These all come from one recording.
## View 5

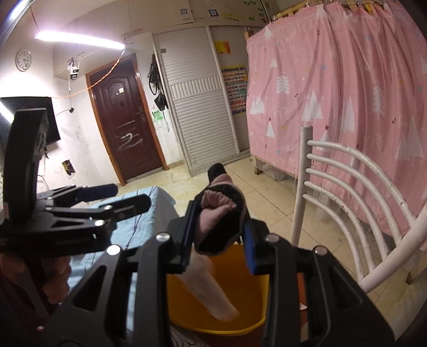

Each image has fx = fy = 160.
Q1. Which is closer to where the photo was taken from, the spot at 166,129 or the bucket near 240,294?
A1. The bucket near 240,294.

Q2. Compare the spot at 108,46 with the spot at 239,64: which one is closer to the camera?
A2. The spot at 108,46.

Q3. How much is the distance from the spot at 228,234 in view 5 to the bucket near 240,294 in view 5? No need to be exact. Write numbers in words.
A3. Four hundred thirty millimetres.

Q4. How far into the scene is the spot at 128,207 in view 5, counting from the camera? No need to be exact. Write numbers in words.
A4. One hundred twenty-two millimetres.

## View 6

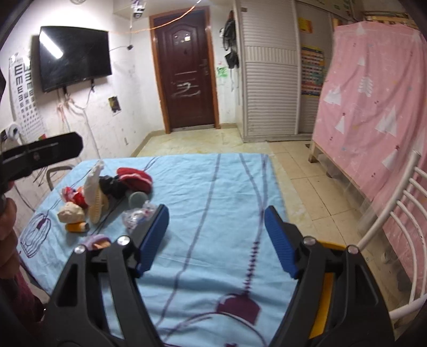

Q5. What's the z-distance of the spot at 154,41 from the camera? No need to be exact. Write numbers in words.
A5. One thousand seven hundred sixty-seven millimetres.

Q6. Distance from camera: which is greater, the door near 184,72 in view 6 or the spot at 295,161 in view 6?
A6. The door near 184,72 in view 6.

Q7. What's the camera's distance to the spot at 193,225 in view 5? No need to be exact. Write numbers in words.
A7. Ninety-six millimetres.

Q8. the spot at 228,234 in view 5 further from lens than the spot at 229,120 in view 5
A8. Nope.

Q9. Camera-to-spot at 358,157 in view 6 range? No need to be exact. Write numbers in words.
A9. Eight hundred eighty-five millimetres.

